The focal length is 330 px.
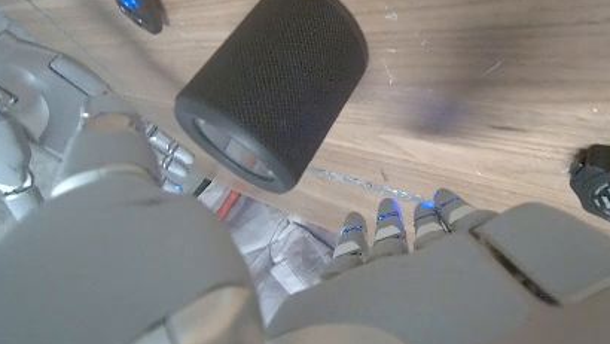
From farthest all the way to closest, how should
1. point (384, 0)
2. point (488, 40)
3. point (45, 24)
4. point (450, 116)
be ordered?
point (45, 24) > point (450, 116) > point (384, 0) > point (488, 40)

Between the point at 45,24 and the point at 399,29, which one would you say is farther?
the point at 45,24

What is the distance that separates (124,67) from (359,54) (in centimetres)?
48.8

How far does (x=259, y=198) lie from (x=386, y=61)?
2.152 feet

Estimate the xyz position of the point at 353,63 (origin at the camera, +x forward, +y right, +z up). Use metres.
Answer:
(0.215, 0.033, 0.065)

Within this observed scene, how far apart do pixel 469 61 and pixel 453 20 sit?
26 millimetres

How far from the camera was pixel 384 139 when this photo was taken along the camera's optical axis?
0.294 meters

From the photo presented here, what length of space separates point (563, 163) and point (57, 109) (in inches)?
17.46

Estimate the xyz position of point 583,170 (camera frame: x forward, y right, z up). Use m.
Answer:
(0.166, 0.161, 0.001)

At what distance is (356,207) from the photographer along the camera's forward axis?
488mm

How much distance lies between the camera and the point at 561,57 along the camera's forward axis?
0.141 metres

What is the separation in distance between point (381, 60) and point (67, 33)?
59.2 centimetres

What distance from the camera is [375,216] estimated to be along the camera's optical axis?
1.546 feet

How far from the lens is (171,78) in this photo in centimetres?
49.3

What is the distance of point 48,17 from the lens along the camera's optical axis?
1.997 feet

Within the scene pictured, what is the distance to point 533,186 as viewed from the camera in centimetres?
22.2

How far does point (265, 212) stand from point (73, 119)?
514 millimetres

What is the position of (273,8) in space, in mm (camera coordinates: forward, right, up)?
(201, -16, 87)

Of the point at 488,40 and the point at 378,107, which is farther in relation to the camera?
the point at 378,107

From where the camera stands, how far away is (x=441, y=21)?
0.551ft

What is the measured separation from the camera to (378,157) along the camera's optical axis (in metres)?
0.327

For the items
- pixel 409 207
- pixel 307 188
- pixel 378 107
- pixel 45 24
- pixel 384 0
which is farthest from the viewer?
pixel 45 24

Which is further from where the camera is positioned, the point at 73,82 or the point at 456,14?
the point at 73,82
